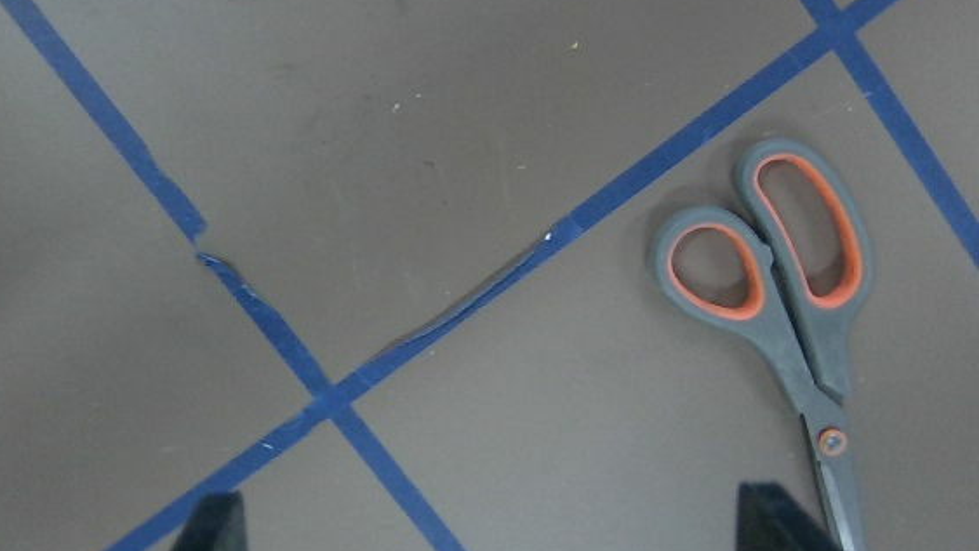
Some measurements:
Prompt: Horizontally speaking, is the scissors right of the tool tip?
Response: Yes.

